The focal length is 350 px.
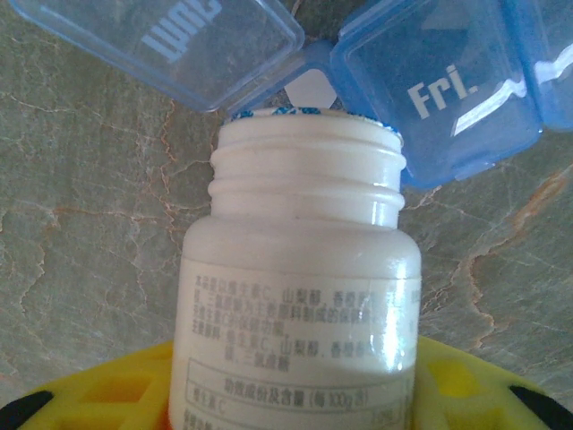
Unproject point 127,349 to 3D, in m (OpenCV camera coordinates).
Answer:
(-0.094, 0.081, 0.212)

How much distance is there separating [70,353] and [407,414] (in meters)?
0.238

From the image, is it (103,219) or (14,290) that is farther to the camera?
(14,290)

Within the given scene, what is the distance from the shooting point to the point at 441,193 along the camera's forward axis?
0.352 ft

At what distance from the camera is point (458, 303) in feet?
0.455

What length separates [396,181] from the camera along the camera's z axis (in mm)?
66

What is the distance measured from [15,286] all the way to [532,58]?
22.9 centimetres

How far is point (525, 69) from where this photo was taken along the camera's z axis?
61mm

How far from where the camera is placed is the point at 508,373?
0.067 meters

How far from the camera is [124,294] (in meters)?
0.172

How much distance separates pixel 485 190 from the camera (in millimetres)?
104

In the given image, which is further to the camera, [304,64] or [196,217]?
[196,217]

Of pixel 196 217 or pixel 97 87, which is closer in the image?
pixel 97 87

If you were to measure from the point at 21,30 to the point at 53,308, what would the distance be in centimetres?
15.2

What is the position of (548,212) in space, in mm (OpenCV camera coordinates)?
(81, -1, 106)

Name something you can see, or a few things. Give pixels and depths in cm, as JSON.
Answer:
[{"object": "uncapped white bottle", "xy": [303, 260], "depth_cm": 5.5}]

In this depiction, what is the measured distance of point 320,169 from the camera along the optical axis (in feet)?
0.192
